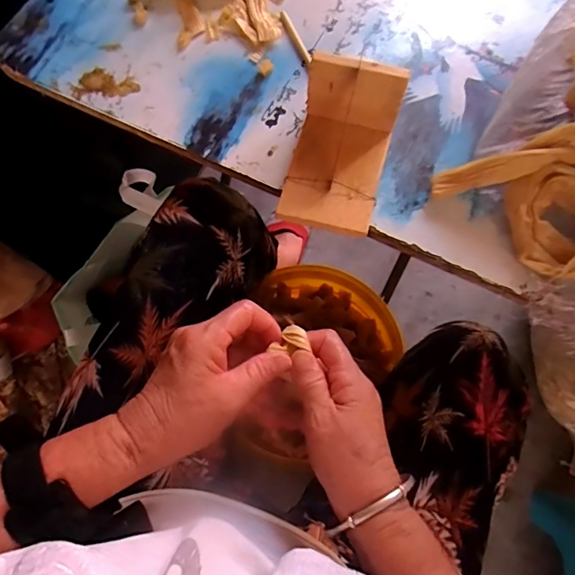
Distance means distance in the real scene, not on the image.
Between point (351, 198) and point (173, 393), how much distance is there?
0.654ft

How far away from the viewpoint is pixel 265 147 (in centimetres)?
39.4

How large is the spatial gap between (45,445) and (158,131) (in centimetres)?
26.2

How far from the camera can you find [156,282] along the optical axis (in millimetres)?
397

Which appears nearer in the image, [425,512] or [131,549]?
[131,549]

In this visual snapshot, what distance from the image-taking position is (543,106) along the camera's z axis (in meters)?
0.404

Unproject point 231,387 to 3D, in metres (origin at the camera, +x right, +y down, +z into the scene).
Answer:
(-0.036, 0.065, 0.301)

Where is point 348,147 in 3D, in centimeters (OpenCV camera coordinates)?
(5.0, -11.5, 37.9)

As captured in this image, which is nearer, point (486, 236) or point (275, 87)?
point (486, 236)

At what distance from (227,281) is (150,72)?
20.3 cm

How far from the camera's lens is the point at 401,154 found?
15.45 inches

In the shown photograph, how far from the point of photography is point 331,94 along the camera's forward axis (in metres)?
0.364

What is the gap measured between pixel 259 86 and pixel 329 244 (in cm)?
49.3

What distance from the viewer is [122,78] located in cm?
41.4

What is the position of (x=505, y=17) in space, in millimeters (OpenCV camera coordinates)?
(206, -256, 437)

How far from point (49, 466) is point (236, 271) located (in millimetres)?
216

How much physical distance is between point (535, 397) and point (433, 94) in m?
0.606

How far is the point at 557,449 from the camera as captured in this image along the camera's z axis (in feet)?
2.495

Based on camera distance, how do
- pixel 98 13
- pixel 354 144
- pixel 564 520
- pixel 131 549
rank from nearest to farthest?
pixel 131 549 < pixel 354 144 < pixel 98 13 < pixel 564 520

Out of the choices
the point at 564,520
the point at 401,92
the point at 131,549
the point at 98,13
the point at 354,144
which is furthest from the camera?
the point at 564,520

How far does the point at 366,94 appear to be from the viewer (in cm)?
34.9

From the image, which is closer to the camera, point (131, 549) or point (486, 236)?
point (131, 549)

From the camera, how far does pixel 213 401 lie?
0.961ft
